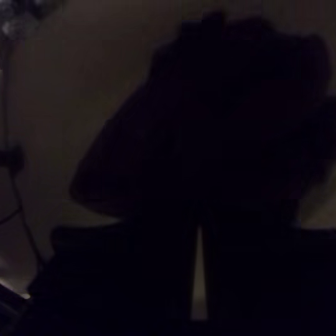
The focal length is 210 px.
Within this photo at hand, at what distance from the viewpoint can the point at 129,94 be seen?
11.71 inches

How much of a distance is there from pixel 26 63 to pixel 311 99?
52.9cm

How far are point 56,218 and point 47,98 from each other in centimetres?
20.8

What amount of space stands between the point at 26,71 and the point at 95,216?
344 mm

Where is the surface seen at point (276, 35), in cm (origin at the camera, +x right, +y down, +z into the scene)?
(14.0, -17.7, 21.8)

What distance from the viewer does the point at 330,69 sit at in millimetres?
228

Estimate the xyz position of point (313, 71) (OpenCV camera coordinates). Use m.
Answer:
(0.184, -0.120, 0.205)

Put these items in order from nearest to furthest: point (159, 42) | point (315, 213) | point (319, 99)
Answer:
point (319, 99)
point (315, 213)
point (159, 42)

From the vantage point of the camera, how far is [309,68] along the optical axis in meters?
0.206

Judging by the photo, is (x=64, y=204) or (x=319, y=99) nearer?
(x=319, y=99)

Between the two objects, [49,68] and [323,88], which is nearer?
[323,88]

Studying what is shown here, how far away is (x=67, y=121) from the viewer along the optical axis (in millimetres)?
316

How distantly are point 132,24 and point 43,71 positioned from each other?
19.9 cm

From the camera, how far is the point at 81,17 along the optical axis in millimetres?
332

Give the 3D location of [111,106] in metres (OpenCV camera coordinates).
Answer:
(-0.086, -0.088, 0.302)

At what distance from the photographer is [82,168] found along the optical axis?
0.286 m

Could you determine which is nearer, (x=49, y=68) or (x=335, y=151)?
(x=335, y=151)

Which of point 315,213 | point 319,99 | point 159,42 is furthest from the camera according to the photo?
point 159,42

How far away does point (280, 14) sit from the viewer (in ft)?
0.851

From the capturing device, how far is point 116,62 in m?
0.306

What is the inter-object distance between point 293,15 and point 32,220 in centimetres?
59.3

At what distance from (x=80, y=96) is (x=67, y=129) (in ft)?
0.189

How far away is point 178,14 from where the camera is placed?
0.293 metres
